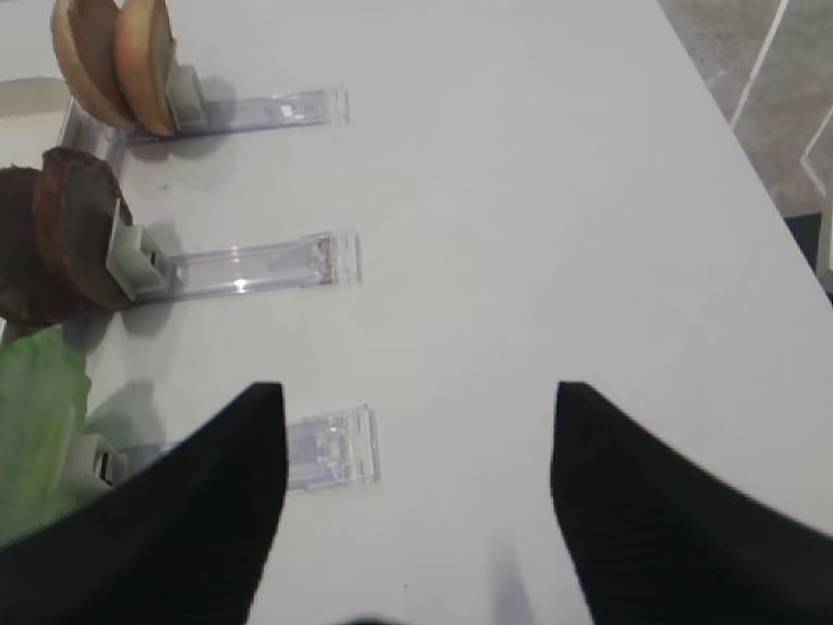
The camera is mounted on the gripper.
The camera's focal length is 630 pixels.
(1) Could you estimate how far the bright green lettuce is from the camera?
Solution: 11.1 inches.
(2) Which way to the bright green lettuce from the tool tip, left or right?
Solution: Left.
